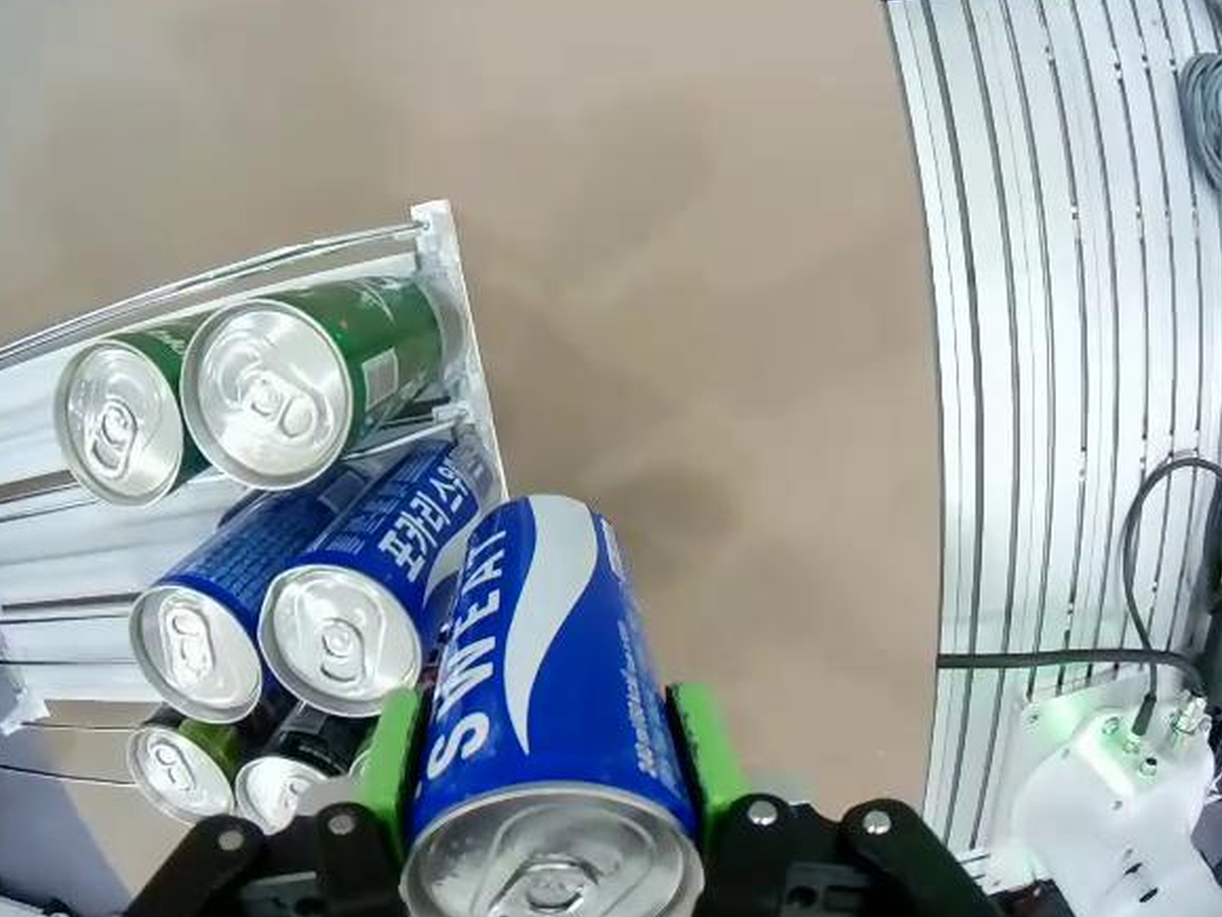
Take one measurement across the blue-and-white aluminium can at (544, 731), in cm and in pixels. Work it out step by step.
Actual span ~ 4.4 cm
Opposite edges: (428, 722), (674, 743)
Span in the image = sqrt((674 - 428)**2 + (743 - 722)**2) = 247 px
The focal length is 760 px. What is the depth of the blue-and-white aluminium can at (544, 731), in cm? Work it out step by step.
Depth = focal length * actual span / span in the image = 760 * 4.4 / 247 = 13.5 cm
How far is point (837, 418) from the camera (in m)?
0.323
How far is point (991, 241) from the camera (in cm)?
40.6
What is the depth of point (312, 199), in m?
0.310
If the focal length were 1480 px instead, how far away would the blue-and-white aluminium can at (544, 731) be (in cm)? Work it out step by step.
Depth = focal length * actual span / span in the image = 1480 * 4.4 / 247 = 26.4 cm
